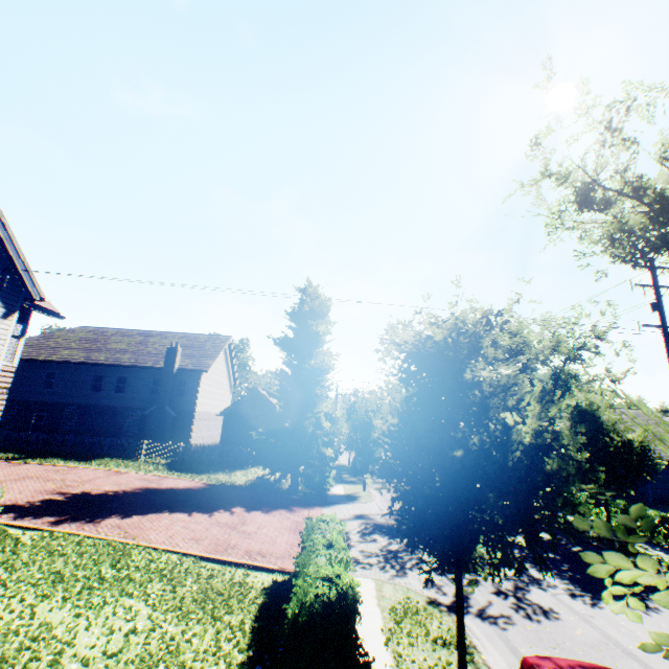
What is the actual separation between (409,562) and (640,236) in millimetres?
21066

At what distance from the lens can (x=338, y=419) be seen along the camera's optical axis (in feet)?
73.0

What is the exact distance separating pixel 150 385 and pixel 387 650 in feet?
89.4

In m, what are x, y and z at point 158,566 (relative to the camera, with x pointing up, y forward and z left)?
(-6.44, 9.30, 4.90)

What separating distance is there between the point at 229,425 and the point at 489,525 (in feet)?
82.1

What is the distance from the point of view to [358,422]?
82.8 feet

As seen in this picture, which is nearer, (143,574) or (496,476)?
(496,476)

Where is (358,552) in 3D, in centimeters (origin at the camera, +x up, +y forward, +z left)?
(-817, 1254, -88)

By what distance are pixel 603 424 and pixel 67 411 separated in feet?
123

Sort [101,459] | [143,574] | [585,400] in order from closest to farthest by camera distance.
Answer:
[143,574]
[585,400]
[101,459]

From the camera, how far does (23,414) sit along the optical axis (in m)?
27.5

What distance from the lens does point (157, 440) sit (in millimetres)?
26734

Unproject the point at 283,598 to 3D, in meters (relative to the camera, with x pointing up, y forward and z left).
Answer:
(-7.03, 8.91, 1.35)

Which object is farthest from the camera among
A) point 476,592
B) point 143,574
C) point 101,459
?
point 101,459

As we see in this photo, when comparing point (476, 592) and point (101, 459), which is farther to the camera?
point (101, 459)

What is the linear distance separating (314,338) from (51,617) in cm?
1789

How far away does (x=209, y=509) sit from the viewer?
15.2 m

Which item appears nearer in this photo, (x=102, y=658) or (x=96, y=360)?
(x=102, y=658)

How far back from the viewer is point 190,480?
1998cm

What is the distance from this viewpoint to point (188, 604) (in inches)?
304

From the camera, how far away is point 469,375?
6918 millimetres

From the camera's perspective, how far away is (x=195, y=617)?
7.38 m

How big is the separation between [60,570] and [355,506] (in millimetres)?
14605
